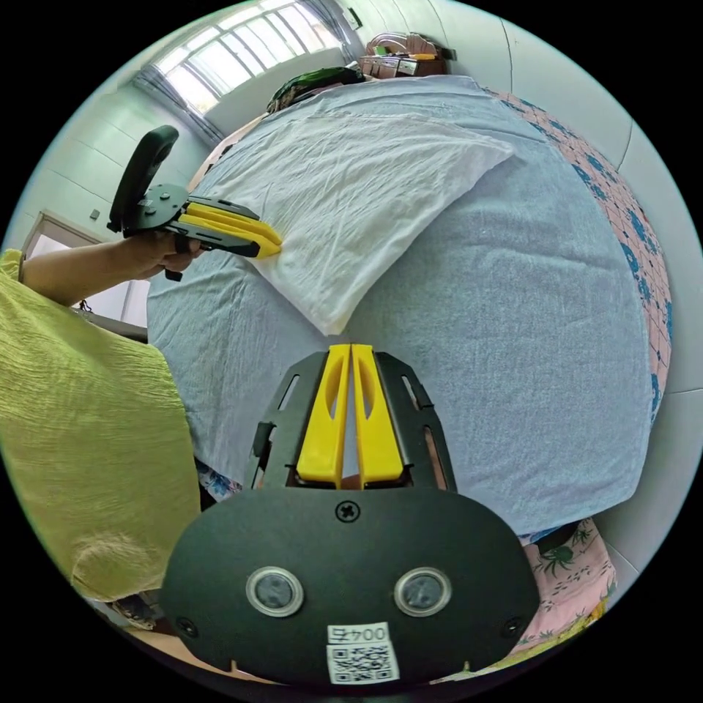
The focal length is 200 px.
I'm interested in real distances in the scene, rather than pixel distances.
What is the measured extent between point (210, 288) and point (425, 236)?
0.361 m

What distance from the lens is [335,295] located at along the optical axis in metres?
0.208

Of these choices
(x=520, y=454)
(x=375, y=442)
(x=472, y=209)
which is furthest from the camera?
(x=472, y=209)

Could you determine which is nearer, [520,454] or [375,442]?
[375,442]

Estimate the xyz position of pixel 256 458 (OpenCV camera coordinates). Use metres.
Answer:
(-0.035, 0.037, 0.064)

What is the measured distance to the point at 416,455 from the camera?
0.210 feet

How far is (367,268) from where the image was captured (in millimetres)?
200

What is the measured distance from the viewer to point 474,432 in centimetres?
16.3

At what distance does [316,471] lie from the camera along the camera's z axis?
0.060 metres

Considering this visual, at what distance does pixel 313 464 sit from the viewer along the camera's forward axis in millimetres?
62

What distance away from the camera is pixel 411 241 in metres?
0.195

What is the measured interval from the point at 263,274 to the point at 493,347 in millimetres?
287

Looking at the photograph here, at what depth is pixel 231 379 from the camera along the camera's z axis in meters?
0.261

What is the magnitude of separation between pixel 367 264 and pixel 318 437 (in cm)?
18.3

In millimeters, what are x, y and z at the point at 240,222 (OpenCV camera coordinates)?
(-143, -171, 204)

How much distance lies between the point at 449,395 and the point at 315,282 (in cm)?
18.2

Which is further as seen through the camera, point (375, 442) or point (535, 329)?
point (535, 329)

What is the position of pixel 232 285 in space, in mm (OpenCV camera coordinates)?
(-196, -116, 287)

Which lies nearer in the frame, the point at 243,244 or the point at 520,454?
the point at 520,454

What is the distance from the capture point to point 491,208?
175 millimetres

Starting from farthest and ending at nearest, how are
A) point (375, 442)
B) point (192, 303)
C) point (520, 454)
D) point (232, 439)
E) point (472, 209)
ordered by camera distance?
point (192, 303) → point (232, 439) → point (472, 209) → point (520, 454) → point (375, 442)

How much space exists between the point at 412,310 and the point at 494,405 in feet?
0.397

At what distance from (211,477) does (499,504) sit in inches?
15.69
